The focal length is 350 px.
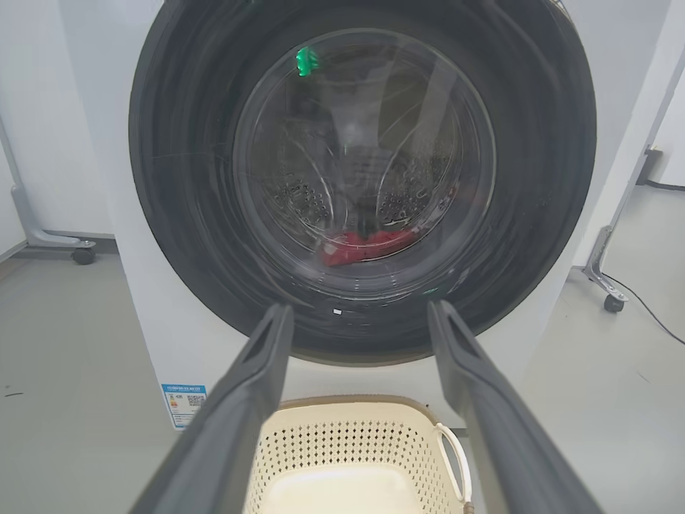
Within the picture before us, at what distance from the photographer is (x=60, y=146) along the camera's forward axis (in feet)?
2.76

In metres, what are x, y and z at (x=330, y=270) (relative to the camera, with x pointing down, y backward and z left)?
(0.018, -0.434, 0.015)

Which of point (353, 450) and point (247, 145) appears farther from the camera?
point (353, 450)

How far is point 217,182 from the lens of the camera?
36.6cm

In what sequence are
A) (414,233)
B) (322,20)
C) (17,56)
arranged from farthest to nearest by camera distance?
(17,56) > (414,233) > (322,20)

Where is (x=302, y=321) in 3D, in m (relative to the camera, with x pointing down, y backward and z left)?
(0.078, -0.418, 0.048)

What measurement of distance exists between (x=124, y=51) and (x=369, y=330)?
36.9 cm

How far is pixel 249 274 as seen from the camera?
1.319ft

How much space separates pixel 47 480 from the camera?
419mm

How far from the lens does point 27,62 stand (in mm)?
761

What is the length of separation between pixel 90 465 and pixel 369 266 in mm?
452

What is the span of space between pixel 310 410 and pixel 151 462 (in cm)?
22.9

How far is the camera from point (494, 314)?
0.40 meters

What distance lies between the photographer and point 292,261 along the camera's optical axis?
42.3 cm

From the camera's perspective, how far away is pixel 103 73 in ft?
1.04

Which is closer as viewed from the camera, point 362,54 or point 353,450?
point 362,54

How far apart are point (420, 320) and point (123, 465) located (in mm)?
441

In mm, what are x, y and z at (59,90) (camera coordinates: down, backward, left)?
(-371, -786, 629)

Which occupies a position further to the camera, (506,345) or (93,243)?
(93,243)

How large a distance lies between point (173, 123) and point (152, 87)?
32mm

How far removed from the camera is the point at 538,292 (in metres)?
0.43

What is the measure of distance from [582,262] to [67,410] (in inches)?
51.65

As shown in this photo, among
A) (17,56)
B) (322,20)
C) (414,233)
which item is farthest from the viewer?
(17,56)
